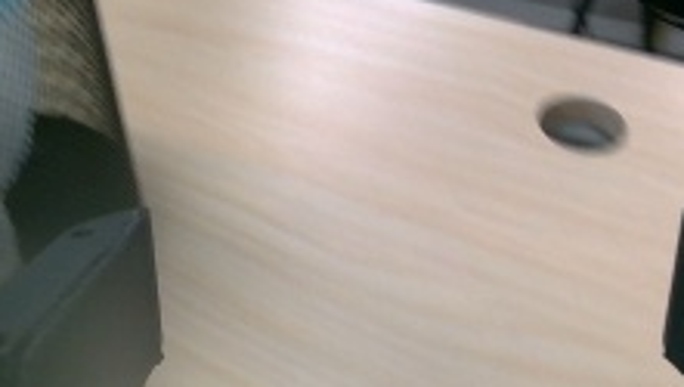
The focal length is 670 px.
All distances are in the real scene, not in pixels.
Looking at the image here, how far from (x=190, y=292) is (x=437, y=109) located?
183mm

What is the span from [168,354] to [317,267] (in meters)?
0.078

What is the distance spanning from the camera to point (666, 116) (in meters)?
0.391

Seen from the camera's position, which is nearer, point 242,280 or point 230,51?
point 242,280

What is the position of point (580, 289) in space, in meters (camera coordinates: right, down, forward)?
(0.110, 0.044, 0.307)

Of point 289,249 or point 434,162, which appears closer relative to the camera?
point 289,249

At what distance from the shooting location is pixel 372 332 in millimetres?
294

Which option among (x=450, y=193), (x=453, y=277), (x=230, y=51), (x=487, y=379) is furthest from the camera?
(x=230, y=51)

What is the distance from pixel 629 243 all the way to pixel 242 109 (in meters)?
0.228

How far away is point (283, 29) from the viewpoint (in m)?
0.466

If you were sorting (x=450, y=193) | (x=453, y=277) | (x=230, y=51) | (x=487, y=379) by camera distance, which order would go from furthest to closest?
(x=230, y=51) > (x=450, y=193) > (x=453, y=277) > (x=487, y=379)

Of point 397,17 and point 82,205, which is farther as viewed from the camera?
point 397,17

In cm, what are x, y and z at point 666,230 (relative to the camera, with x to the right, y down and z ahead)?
(16.2, 1.9, 33.1)

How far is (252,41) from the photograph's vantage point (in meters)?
0.457

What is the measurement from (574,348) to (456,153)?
5.14 inches

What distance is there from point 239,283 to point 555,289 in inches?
5.77

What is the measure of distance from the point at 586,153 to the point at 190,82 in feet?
0.797

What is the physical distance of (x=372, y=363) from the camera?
283mm

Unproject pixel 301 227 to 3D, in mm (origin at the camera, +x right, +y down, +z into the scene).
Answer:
(-20, 17, 338)

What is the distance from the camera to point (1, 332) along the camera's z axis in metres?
0.066

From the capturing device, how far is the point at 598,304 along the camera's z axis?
0.301m

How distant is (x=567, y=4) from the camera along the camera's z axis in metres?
1.771

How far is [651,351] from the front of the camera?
28.3 cm
